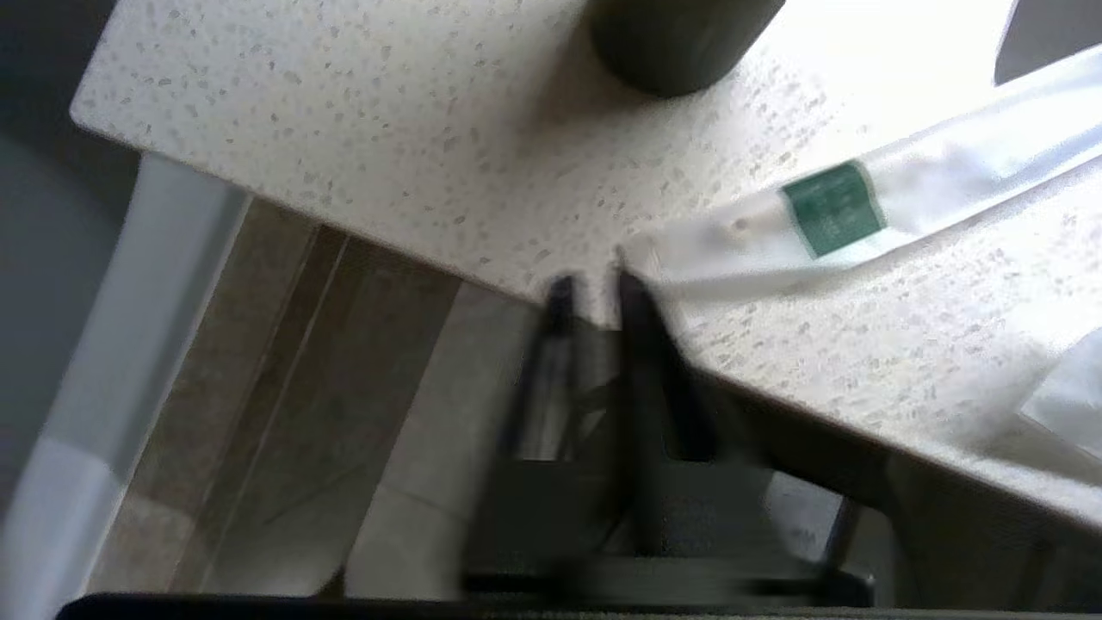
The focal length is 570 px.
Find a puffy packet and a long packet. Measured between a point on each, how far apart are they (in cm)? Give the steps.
Puffy packet: at (1067, 405), depth ≈ 17.5 cm
Long packet: at (860, 215), depth ≈ 18.8 cm
Difference in the image plane ≈ 8.4 cm
Depth difference = 18.8 - 17.5 = 1.3 cm
Total distance = √(difference in the image plane² + depth difference²) = √(8.4² + 1.3²) = 8.5 cm
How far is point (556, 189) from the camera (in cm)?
20.5
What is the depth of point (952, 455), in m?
0.194
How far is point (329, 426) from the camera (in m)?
0.723
